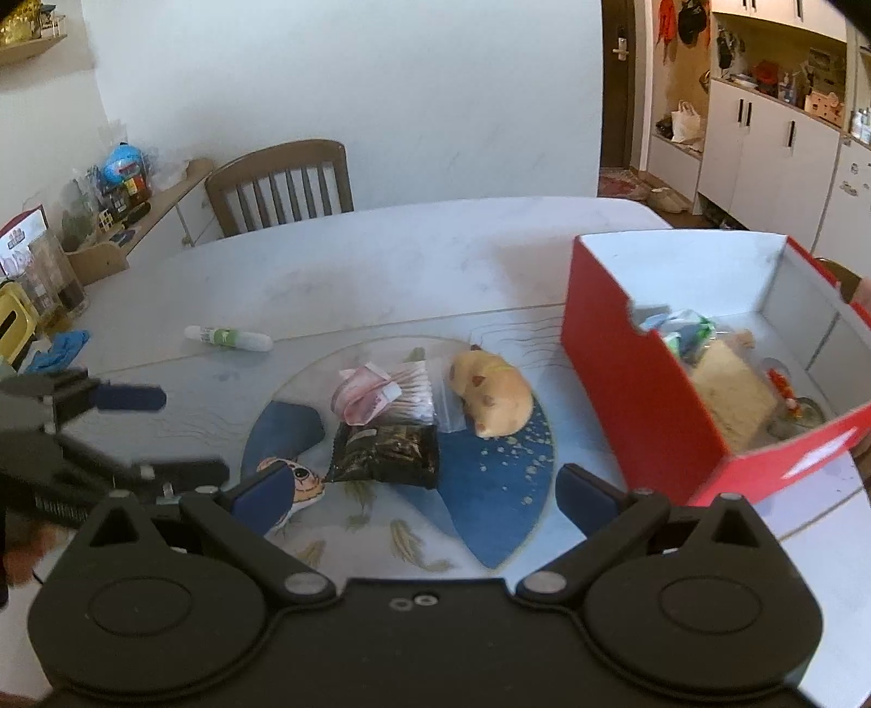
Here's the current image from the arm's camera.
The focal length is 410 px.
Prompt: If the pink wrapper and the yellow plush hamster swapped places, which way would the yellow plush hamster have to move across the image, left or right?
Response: left

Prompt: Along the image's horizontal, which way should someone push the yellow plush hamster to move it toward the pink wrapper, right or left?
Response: left

